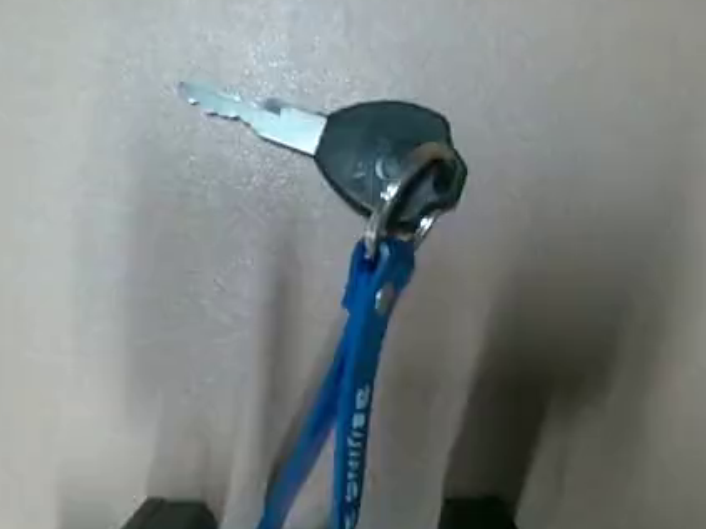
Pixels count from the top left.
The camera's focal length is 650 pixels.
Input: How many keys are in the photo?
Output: one
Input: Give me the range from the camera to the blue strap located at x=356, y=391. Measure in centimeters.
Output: 14.0
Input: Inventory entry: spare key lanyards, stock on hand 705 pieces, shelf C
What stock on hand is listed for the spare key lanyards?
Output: 705 pieces
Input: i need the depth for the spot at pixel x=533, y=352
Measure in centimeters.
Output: 15.2
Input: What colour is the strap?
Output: blue
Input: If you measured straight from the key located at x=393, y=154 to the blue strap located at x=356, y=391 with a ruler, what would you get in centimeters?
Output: 5.2
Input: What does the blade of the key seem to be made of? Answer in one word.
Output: metal
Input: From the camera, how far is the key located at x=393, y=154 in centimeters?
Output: 14.2
